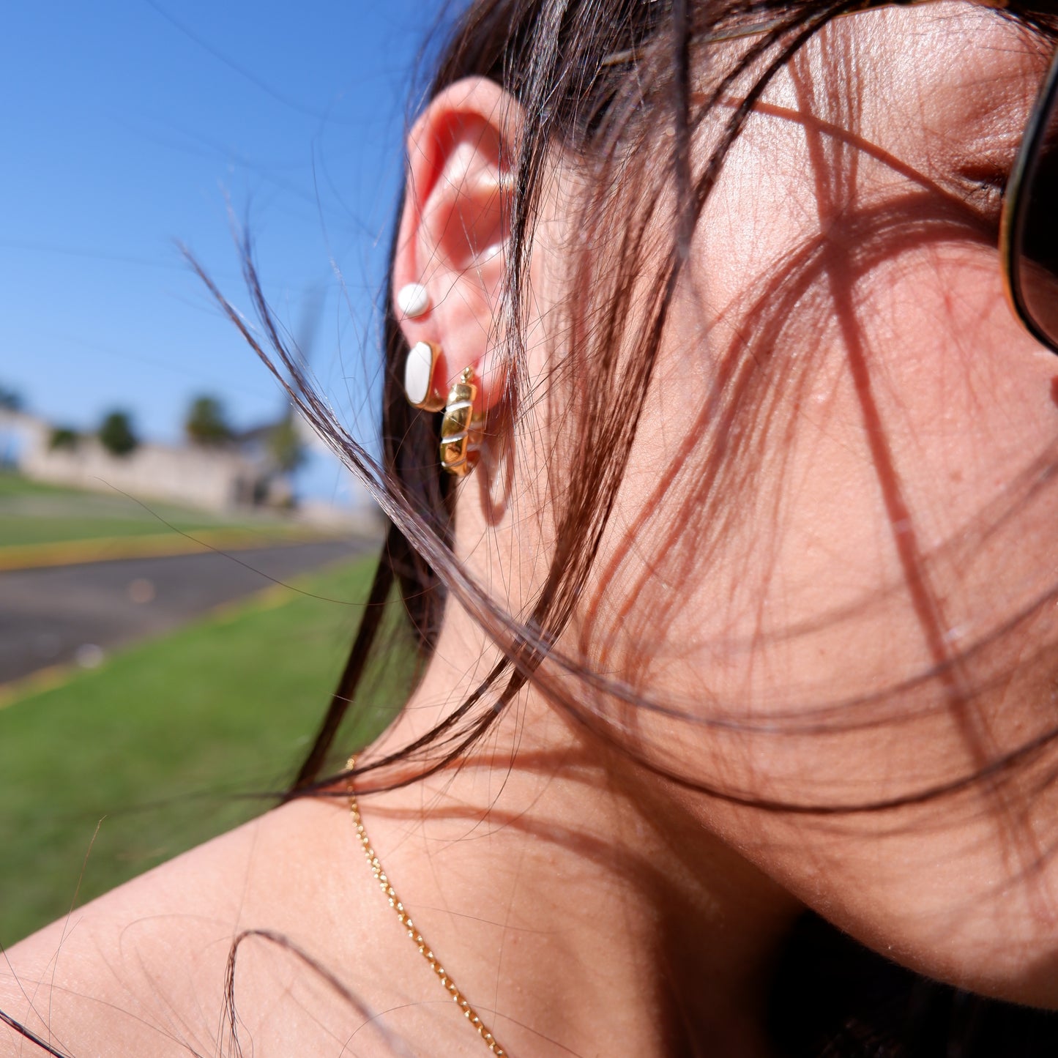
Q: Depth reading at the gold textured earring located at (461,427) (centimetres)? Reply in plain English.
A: The depth is 20.7 cm.
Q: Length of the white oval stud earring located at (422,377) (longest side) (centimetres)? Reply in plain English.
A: It's 1.2 cm long.
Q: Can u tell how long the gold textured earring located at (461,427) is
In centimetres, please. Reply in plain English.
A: It's 1.8 cm long.
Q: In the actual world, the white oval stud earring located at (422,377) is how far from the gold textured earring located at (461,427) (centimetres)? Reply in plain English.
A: That's roughly 1.2 cm.
